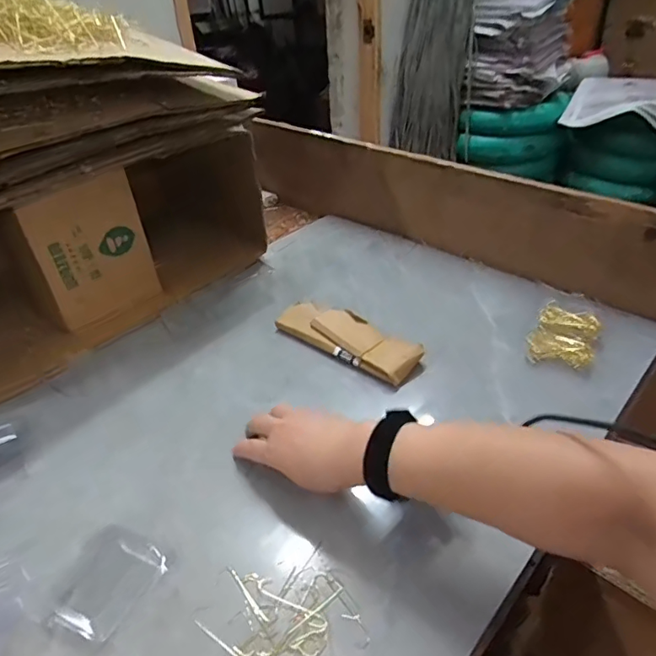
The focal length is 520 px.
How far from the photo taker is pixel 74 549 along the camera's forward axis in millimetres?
451

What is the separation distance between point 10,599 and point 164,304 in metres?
0.45

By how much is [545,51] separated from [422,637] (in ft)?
6.75

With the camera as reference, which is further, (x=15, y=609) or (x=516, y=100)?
(x=516, y=100)

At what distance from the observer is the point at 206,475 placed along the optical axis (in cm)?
50.9

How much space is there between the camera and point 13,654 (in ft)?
1.26

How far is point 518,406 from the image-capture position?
581mm

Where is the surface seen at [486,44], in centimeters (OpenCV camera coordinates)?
(53.0, -95.2, 173.2)

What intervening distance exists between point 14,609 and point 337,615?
256 mm

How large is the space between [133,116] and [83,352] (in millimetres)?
313

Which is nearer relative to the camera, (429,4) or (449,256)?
(449,256)

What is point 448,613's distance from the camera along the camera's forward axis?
1.297 feet

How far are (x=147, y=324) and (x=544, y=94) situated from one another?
5.783 ft

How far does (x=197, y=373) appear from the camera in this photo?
64.4cm

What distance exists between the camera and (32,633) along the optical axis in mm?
395

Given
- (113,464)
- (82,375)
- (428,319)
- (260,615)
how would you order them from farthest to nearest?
(428,319), (82,375), (113,464), (260,615)

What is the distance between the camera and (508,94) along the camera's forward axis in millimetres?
1746

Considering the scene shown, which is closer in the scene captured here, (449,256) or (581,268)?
(581,268)

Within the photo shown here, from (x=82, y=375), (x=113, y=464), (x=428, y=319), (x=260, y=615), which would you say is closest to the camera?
(x=260, y=615)

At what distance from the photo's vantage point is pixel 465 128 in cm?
184.3

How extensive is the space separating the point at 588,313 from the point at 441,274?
233 mm

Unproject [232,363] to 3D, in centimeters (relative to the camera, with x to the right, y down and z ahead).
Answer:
(-12.2, 4.6, 65.9)

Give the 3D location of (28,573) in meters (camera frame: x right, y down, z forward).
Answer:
(-0.252, 0.206, 0.433)
